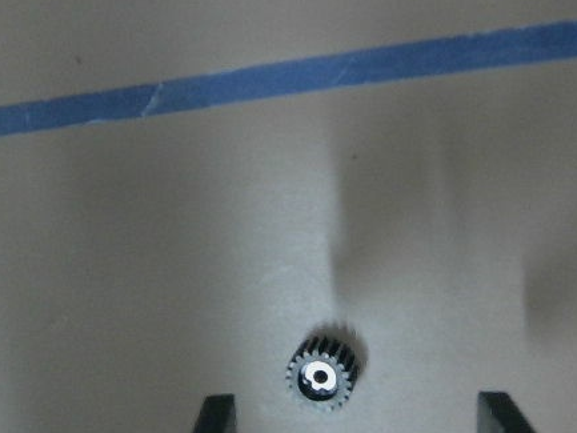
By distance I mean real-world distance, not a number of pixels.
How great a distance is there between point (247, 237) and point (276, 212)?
1.3 centimetres

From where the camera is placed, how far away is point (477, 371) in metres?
0.189

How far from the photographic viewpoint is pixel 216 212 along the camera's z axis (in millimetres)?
201

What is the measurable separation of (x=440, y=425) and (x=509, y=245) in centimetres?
6.2

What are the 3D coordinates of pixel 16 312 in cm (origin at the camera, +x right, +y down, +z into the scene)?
(-10.0, 3.5, 23.2)

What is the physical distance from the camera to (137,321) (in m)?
0.219

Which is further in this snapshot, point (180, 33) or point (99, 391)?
point (99, 391)

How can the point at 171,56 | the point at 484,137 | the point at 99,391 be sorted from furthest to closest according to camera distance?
the point at 99,391 > the point at 171,56 > the point at 484,137

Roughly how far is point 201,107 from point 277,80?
26mm

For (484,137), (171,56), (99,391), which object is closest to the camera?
(484,137)

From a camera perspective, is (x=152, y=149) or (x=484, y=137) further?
(x=152, y=149)

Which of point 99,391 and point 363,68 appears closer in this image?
point 363,68

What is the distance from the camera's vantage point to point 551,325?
0.180 metres

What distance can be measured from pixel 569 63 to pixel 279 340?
12.1cm

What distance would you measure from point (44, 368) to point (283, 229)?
0.110m

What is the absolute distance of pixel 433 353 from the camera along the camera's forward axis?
192 mm

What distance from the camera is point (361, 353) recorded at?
198mm

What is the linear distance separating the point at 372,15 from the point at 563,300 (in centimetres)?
9.9

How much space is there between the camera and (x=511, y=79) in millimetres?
168

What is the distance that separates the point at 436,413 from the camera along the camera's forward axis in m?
0.196

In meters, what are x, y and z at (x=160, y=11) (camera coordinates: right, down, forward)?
(-0.040, -0.064, 0.192)

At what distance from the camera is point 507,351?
0.185m

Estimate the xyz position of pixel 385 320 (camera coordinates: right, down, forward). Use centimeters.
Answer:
(3.0, 3.2, 19.3)
